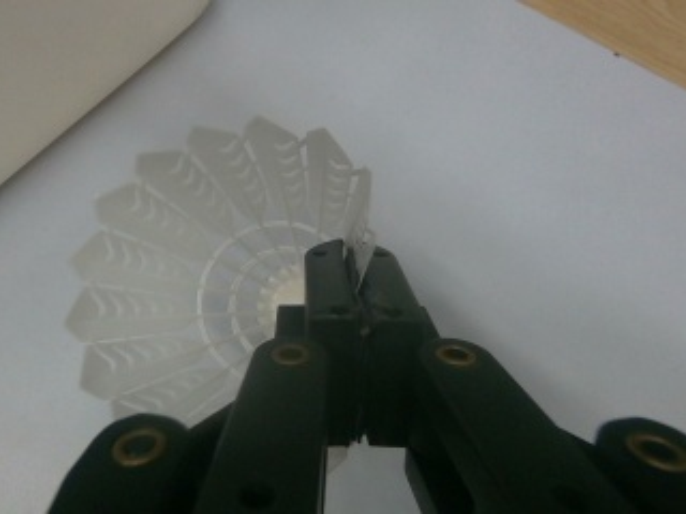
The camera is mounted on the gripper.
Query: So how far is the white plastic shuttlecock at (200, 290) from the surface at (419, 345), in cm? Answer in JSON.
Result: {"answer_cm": 10.2}
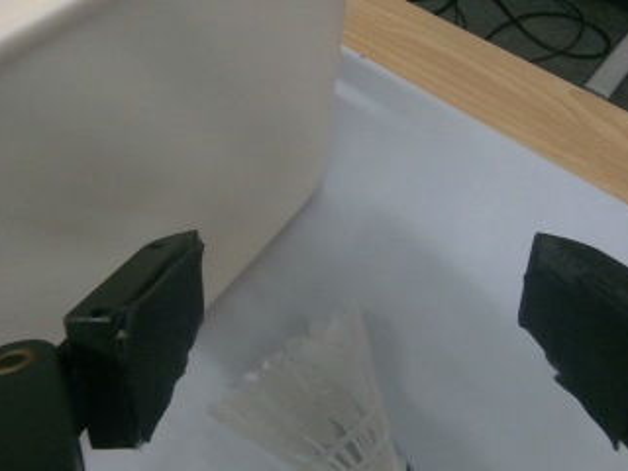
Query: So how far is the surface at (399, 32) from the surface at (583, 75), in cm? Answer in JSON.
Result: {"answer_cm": 115.7}
